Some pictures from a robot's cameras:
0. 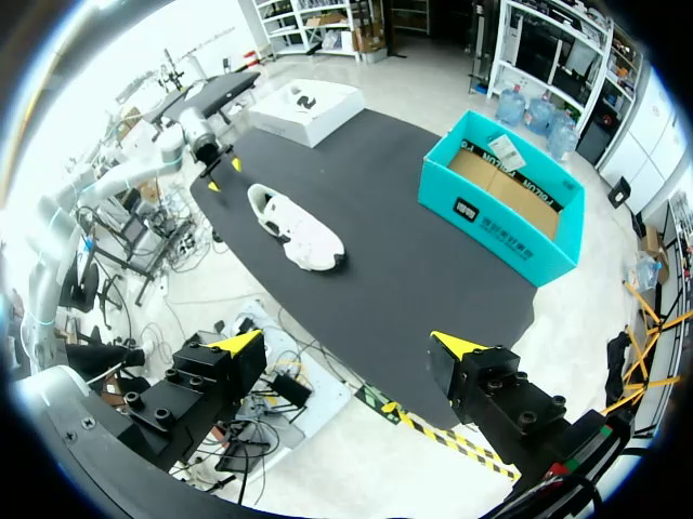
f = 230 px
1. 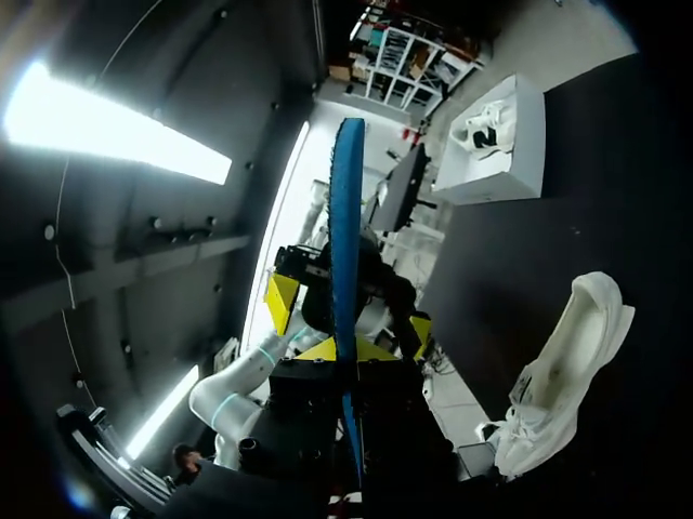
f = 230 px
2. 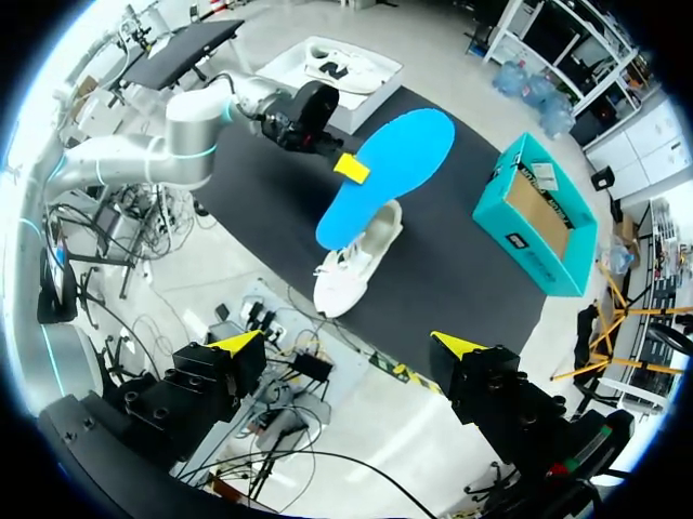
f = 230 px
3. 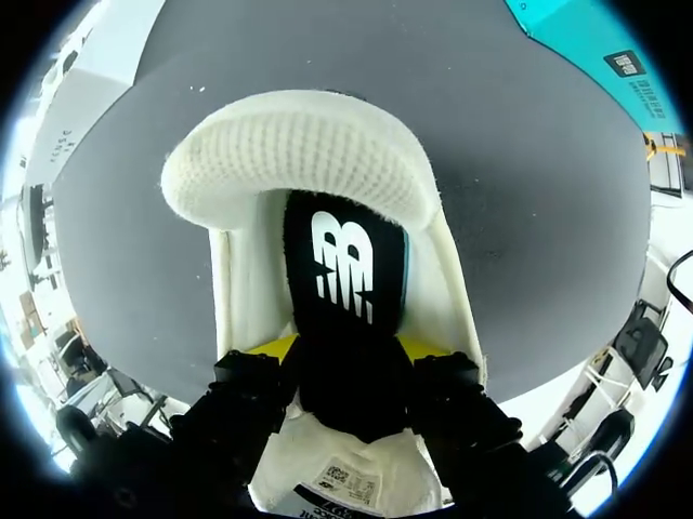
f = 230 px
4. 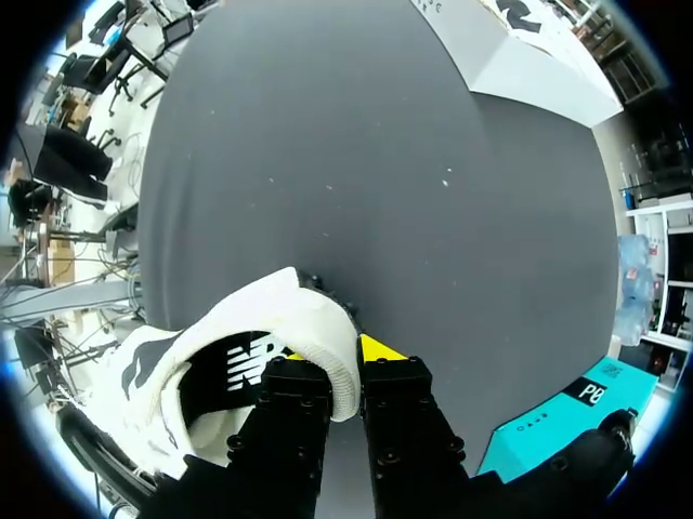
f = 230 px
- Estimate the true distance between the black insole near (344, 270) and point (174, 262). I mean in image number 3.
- The distance is about 15.5 cm.
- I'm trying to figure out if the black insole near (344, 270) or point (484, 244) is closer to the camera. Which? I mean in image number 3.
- Looks like the black insole near (344, 270).
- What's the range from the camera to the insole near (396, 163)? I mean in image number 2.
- Roughly 26.1 cm from the viewpoint.
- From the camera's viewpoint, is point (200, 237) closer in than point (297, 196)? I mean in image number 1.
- Yes.
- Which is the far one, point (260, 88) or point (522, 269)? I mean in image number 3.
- My answer is point (522, 269).
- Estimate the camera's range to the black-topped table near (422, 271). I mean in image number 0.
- The black-topped table near (422, 271) sits about 49.4 cm away.
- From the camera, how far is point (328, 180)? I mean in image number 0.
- Roughly 63.7 cm.
